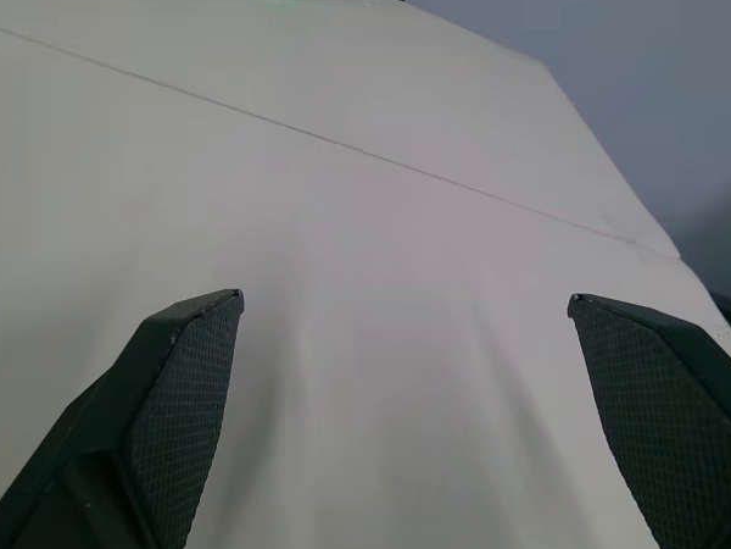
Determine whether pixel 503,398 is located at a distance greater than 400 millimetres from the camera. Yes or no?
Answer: No.
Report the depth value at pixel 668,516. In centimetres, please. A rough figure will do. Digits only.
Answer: 7
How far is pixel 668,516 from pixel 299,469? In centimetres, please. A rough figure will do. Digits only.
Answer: 9
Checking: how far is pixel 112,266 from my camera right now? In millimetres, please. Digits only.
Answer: 157
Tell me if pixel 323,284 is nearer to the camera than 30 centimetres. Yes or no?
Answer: Yes.
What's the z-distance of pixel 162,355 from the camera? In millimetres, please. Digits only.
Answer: 66
